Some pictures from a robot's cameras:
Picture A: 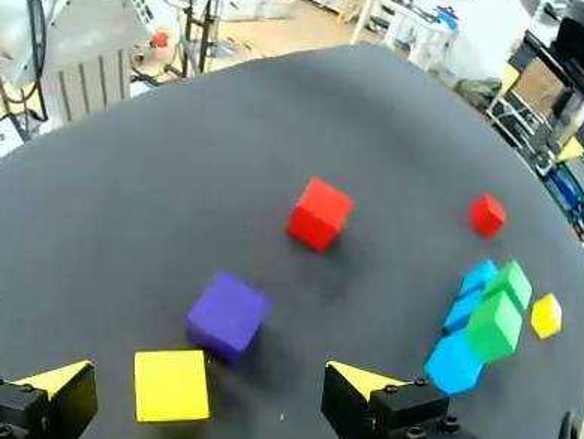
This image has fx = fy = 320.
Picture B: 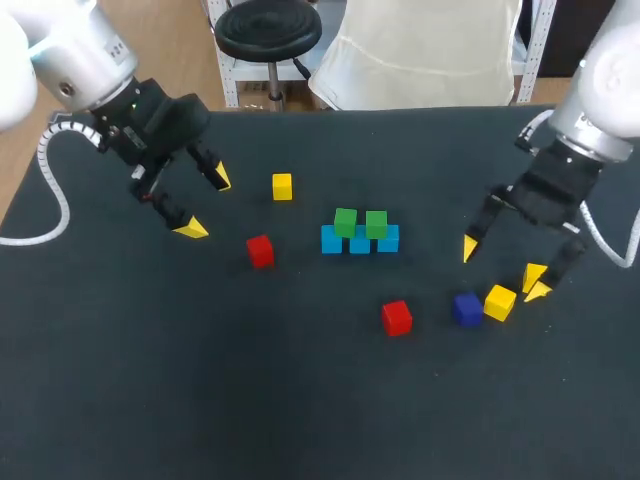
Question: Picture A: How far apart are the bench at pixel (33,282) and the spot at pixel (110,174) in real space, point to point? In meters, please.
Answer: Around 0.096m

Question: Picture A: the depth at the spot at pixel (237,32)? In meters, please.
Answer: Around 2.348m

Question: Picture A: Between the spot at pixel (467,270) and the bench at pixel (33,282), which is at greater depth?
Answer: The spot at pixel (467,270)

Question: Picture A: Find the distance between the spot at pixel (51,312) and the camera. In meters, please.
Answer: Around 0.132m

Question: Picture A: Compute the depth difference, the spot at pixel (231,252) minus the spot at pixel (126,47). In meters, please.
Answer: Around -0.257m

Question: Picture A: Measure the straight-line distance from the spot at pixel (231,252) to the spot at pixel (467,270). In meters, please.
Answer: Around 0.220m

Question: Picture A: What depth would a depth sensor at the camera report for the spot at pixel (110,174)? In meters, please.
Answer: Around 0.199m

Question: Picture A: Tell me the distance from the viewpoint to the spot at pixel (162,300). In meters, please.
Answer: Around 0.161m

